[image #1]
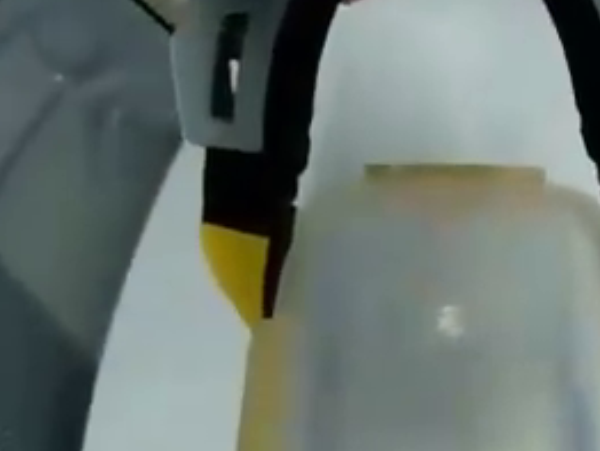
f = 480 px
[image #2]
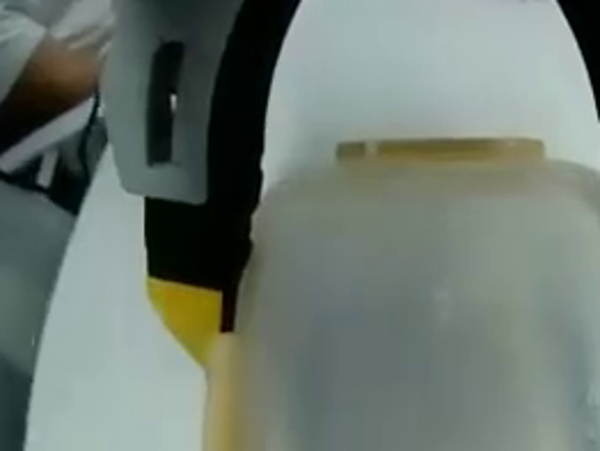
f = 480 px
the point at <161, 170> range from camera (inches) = 4.1
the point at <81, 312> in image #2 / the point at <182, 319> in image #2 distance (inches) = 5.2
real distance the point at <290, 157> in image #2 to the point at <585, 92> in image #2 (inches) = 6.7
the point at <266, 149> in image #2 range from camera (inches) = 10.4
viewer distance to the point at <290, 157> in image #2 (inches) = 10.0
